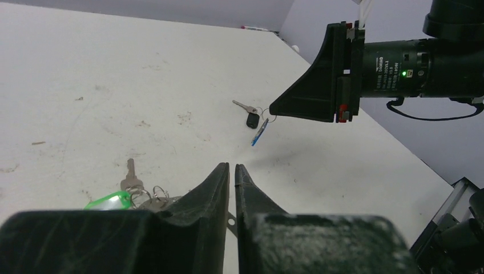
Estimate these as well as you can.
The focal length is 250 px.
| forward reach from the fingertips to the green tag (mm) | 36 |
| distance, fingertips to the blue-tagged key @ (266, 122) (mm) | 327 |
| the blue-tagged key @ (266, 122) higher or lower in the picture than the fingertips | higher |
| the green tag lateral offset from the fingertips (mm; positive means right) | -134 |
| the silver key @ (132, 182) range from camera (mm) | 293 |
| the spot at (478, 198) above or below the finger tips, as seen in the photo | below |
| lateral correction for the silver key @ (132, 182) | left |
